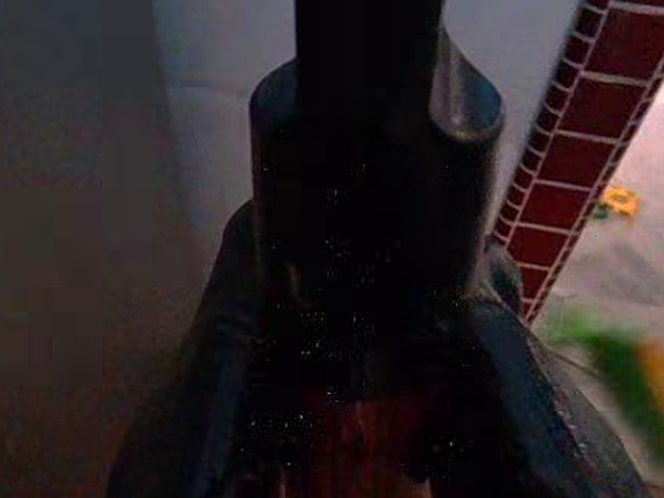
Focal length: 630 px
[request] What depth would a depth sensor at the camera report for the spot at pixel (447, 464)?
[reply] 7.3 centimetres
[request] Estimate how far from the lens the spot at pixel (587, 11) is.
[reply] 38.4 centimetres
[request] Calculate the distance from the spot at pixel (447, 464) to the spot at pixel (565, 92).
[reply] 40.0 centimetres
[request] camera to the spot at pixel (508, 20) distance pls
[reply] 39.6 centimetres
[request] How far does the spot at pixel (565, 92) lie from the point of view of this shot?
[reply] 42.5 centimetres
[request] Of the two, the spot at pixel (598, 22) and the spot at pixel (439, 328), which is closest to the camera?
[reply] the spot at pixel (439, 328)
[request] What's the depth of the spot at pixel (557, 405) in this frame?
[reply] 6.5 centimetres
